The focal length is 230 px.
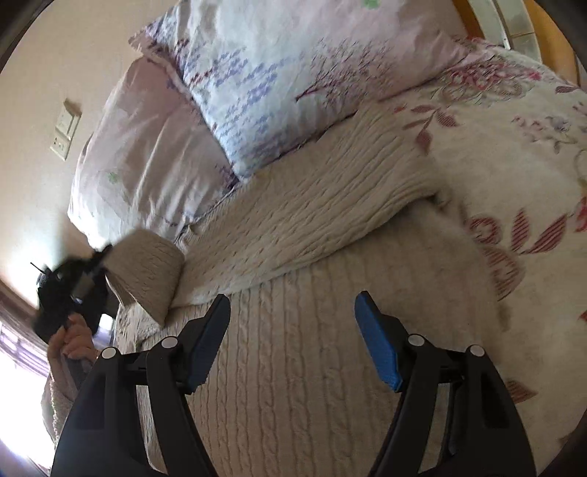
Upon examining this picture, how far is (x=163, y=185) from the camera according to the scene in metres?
0.341

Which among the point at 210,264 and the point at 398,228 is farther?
the point at 210,264

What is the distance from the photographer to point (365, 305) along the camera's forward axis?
0.326 ft

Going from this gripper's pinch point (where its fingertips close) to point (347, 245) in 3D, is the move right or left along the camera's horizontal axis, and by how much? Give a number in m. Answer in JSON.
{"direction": "right", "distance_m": 0.039}

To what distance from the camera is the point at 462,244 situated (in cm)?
10.3

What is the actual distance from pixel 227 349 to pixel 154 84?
40.7 cm

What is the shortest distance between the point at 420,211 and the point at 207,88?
1.041 ft

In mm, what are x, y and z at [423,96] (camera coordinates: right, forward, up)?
(157, 196, 170)

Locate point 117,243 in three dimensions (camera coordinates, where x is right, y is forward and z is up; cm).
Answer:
(-26.5, 26.4, -0.8)

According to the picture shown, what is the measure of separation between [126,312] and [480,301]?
74.5 centimetres

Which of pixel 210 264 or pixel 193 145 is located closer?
pixel 210 264

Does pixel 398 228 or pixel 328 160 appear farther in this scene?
pixel 328 160

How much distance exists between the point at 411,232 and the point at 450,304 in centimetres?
5.5

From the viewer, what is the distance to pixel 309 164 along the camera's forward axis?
0.251 meters

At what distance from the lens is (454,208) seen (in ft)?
0.390

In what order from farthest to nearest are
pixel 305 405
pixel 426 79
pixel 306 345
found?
pixel 426 79 → pixel 306 345 → pixel 305 405

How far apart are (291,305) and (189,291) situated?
0.181 meters

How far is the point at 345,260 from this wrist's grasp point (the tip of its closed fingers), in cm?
4.9

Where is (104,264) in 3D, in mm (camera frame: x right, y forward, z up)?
(-266, 233, -36)

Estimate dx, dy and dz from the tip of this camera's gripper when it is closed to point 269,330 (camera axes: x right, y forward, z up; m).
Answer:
(-0.019, 0.035, -0.035)

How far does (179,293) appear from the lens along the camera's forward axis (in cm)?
29.2

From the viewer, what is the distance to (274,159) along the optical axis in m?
0.310

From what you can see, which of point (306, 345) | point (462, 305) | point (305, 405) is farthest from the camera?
point (306, 345)

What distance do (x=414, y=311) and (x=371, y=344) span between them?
0.038m

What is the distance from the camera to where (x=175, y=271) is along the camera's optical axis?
313 mm

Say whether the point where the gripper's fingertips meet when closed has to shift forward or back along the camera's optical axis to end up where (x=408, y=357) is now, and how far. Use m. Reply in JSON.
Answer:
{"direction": "back", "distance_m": 0.064}

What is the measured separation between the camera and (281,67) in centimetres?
21.8
